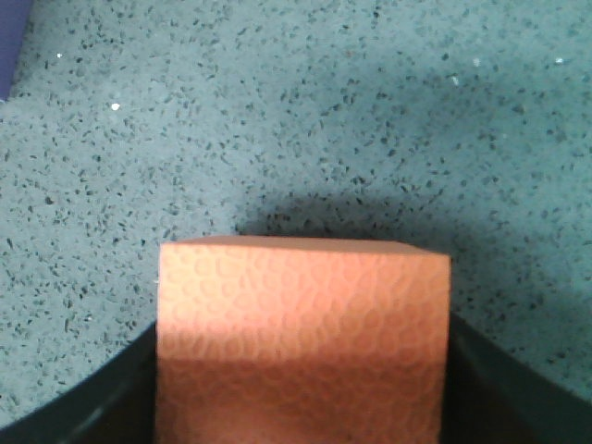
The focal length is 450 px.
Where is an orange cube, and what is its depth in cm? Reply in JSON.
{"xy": [297, 339], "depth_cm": 9.5}
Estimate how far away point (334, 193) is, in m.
0.160
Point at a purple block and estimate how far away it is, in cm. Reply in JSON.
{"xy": [13, 31], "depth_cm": 17.2}
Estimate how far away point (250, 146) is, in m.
0.166
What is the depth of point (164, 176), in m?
0.168
